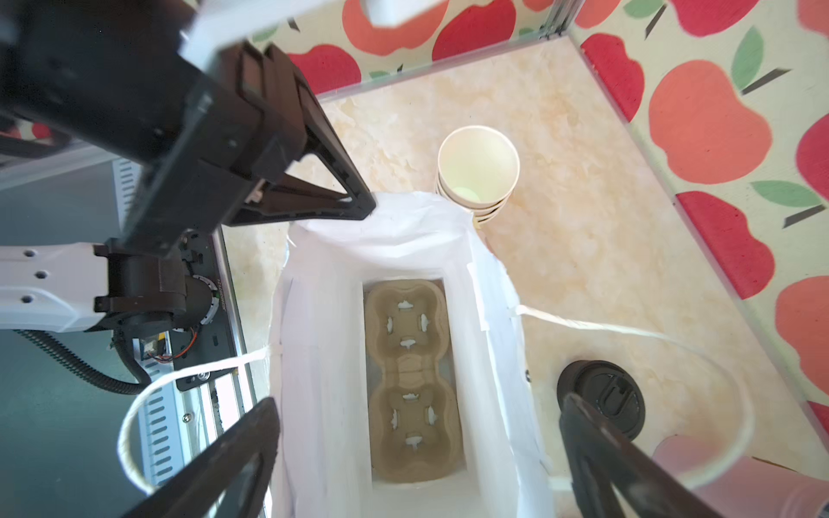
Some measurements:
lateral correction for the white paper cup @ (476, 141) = right
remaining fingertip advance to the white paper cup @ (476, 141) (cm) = 28
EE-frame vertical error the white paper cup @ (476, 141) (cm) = up: 4
